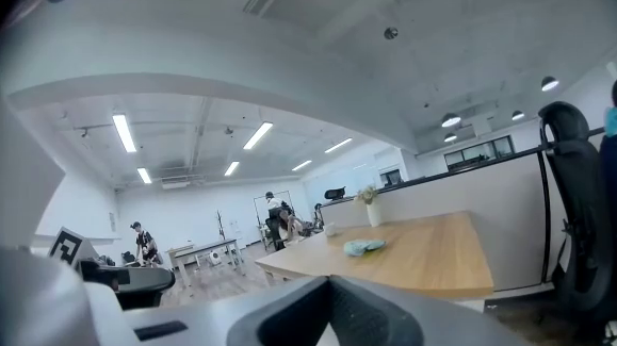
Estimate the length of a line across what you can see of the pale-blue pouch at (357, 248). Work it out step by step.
Physical size ≈ 16.0 cm
Edges: (344, 248), (379, 248)
Size in pixels = 379 − 344 = 35 px
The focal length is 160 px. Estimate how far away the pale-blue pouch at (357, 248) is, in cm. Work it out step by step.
Distance from the camera = focal length × physical size / size in pixels = 160 × 16.0 / 35 = 73.1 cm
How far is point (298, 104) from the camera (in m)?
1.61
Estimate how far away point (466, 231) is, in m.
0.54
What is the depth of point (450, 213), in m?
0.87
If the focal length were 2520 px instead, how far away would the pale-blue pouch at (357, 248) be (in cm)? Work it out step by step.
Distance from the camera = focal length × physical size / size in pixels = 2520 × 16.0 / 35 = 1152.0 cm
